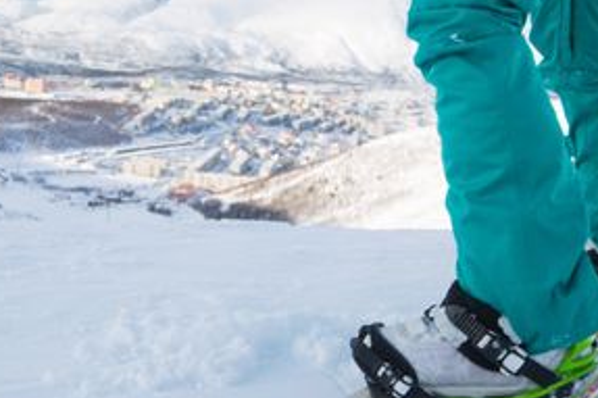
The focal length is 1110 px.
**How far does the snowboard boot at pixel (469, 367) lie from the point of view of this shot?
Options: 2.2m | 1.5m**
1.5m

